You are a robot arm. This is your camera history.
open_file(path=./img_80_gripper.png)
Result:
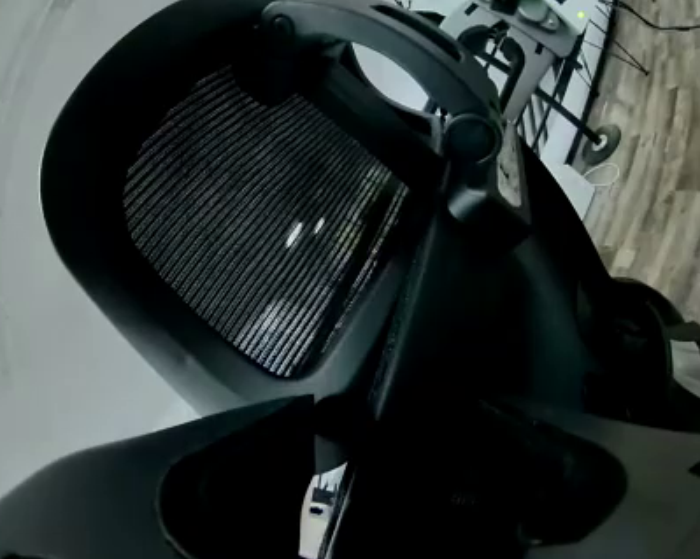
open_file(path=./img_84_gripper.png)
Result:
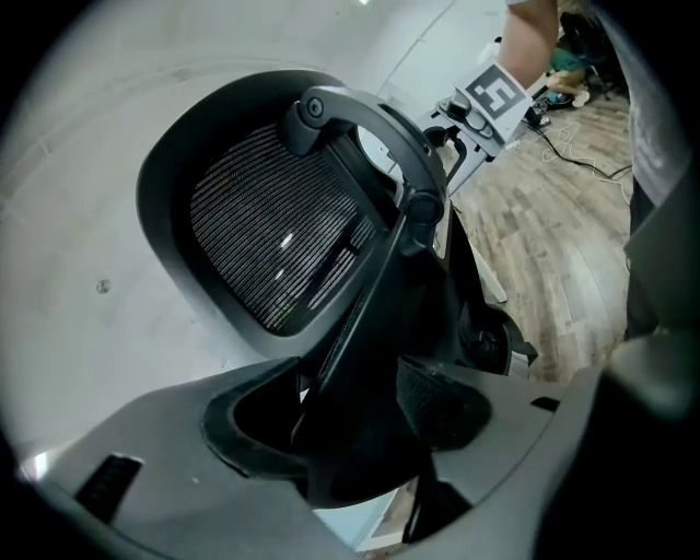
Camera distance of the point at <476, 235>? 1.94 meters
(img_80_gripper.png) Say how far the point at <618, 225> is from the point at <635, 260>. 0.32 meters
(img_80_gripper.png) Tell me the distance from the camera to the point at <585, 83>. 1.55 meters
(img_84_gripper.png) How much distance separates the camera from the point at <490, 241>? 1.66 meters
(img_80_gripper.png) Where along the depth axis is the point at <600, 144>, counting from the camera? 1.42 meters
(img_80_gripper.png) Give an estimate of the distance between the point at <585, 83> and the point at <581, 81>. 0.04 meters
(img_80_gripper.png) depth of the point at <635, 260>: 0.98 meters
